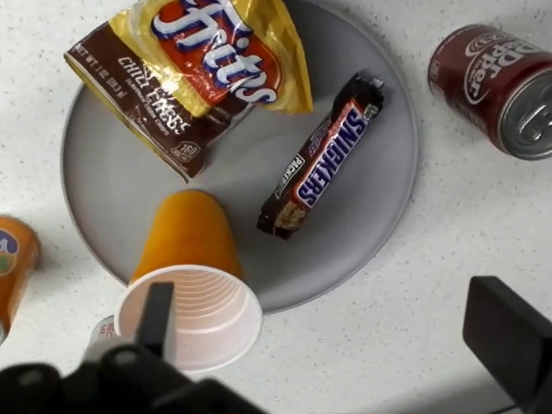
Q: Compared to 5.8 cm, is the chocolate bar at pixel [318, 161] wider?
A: No.
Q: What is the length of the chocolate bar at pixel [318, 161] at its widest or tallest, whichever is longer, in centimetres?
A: Looks like 13.7 cm.
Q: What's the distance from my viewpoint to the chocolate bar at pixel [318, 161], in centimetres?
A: 38.2 cm from the camera.
